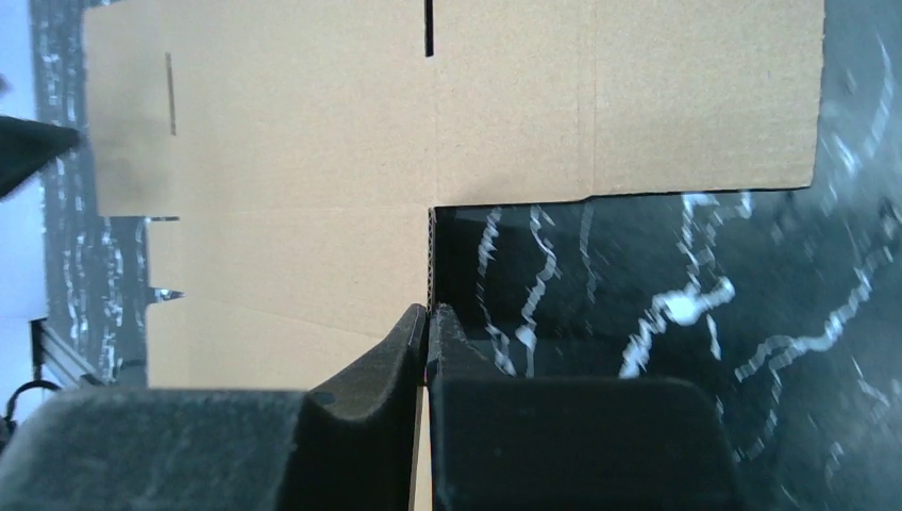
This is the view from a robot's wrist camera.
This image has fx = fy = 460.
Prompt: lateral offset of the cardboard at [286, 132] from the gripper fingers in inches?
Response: left by 3.3

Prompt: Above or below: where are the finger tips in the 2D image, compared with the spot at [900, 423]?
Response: above

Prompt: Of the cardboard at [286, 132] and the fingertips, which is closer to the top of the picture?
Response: the cardboard at [286, 132]

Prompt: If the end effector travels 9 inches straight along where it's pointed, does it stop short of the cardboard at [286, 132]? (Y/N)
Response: N

